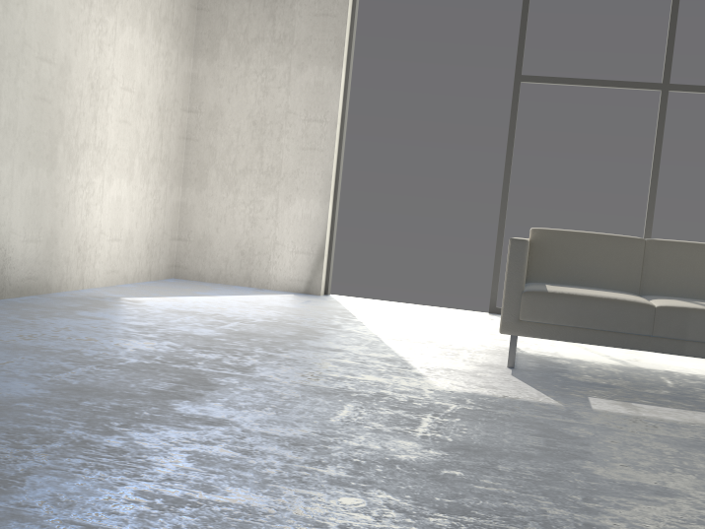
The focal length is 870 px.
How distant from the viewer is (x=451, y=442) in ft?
8.24

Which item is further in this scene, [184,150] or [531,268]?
[184,150]

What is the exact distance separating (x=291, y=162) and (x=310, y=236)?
586mm

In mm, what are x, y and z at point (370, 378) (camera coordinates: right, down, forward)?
(68, 443, 3384)

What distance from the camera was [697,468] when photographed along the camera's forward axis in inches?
98.8

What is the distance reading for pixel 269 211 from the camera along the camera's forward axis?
667cm

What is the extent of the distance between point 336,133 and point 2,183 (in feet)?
8.96

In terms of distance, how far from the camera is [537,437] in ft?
8.80

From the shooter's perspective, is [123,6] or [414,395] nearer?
[414,395]

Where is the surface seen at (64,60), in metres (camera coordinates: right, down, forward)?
(-1.64, -1.16, 4.95)

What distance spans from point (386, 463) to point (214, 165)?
4833mm

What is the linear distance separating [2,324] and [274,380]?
1.41 m

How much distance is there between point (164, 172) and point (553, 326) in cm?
353

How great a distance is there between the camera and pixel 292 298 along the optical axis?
6.16 meters

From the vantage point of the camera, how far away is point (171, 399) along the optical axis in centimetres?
269

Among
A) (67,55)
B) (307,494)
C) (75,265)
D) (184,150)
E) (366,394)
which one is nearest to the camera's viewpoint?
(307,494)

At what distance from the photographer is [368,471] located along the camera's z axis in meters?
2.14

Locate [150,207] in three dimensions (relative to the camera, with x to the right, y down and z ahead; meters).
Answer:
(-1.46, -0.41, 6.29)

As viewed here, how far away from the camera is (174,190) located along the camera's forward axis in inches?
263

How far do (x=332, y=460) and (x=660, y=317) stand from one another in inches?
85.8

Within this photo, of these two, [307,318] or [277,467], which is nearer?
[277,467]

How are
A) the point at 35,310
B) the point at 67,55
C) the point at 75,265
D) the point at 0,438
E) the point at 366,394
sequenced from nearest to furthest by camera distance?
1. the point at 0,438
2. the point at 366,394
3. the point at 35,310
4. the point at 67,55
5. the point at 75,265

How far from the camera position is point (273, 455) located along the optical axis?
86.3 inches
